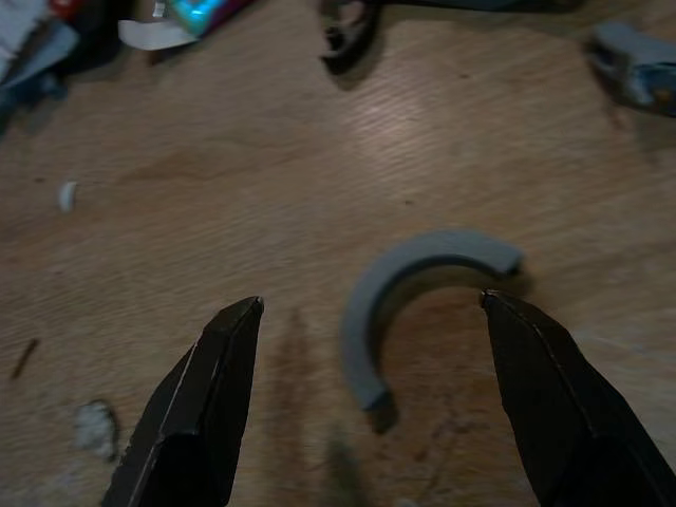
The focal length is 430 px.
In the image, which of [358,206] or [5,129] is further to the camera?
[5,129]

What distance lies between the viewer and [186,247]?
174mm

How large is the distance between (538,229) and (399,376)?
61 mm

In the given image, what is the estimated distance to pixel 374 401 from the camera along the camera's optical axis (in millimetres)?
120

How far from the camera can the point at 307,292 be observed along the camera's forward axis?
0.147 meters

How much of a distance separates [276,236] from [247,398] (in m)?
0.079

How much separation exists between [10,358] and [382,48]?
0.206 metres

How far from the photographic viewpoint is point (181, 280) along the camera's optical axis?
0.553ft

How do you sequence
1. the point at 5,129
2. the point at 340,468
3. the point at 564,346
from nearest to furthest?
the point at 564,346 → the point at 340,468 → the point at 5,129

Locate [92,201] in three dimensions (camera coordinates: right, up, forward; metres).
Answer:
(-0.120, 0.023, 0.208)

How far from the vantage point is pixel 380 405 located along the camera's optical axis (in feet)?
0.414

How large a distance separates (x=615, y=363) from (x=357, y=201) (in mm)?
92

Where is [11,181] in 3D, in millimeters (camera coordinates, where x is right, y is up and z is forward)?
(-183, 38, 238)

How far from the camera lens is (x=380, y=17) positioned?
0.592ft

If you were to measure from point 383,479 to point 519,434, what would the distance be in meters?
0.049

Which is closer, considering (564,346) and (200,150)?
(564,346)

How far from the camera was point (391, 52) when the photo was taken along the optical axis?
174 mm

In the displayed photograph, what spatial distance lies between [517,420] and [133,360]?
0.447 feet

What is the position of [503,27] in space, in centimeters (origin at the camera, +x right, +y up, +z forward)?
(6.2, 8.3, 15.9)

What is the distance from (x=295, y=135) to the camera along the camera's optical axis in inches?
6.96

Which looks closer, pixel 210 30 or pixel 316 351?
pixel 316 351

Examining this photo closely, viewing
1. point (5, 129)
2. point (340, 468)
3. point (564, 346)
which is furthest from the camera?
point (5, 129)

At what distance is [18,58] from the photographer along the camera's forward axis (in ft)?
0.809
